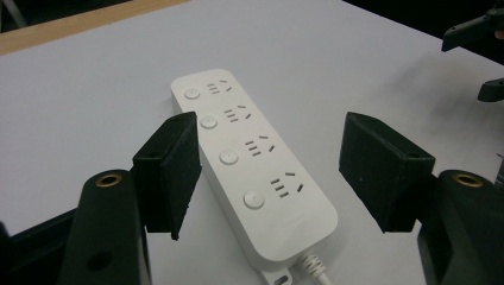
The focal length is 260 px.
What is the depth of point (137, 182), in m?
0.076
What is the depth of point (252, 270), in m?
0.186
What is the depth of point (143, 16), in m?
0.413
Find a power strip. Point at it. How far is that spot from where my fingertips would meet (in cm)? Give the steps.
Where the fingertips would meet: at (263, 131), depth ≈ 10.8 cm
Power strip: at (277, 207), depth ≈ 18.6 cm
Forward = object depth − fingertip depth = 18.6 − 10.8 = 7.8 cm
Right of the fingertips ≈ 1.4 cm
Down from the fingertips ≈ 5.1 cm
Total distance = √(forward² + right² + down²) = √(7.8² + 1.4² + 5.1²) = 9.4 cm
